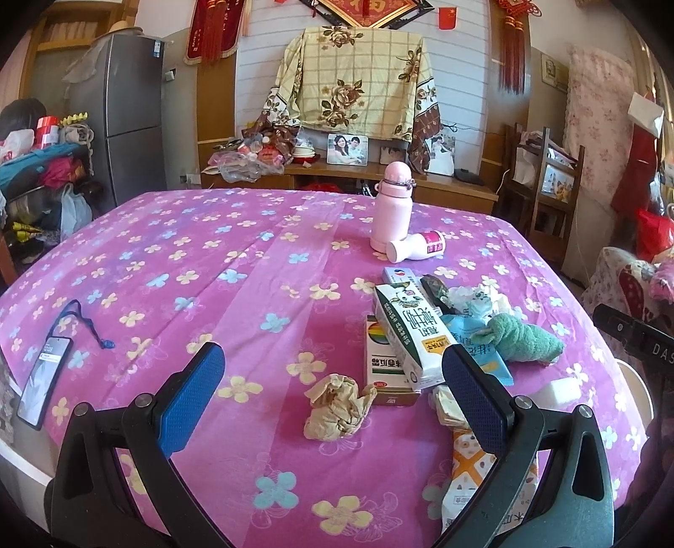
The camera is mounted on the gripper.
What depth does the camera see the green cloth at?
approx. 0.228 meters
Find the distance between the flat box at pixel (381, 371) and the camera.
approx. 0.228 meters
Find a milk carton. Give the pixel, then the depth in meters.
(407, 333), 0.222 meters
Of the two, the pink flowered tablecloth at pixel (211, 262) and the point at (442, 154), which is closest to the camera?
the pink flowered tablecloth at pixel (211, 262)
